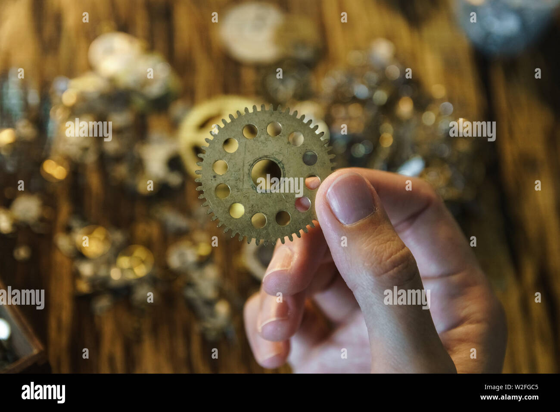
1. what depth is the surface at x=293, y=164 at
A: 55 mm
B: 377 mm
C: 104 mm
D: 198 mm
D
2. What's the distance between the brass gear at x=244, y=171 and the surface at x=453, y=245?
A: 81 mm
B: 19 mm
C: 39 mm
A
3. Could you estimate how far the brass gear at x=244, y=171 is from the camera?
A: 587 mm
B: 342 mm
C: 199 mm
C
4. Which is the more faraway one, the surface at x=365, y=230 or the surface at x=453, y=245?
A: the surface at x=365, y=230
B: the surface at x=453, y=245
B
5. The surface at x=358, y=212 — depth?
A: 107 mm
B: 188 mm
B
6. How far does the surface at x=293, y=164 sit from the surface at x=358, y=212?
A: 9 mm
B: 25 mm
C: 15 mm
B
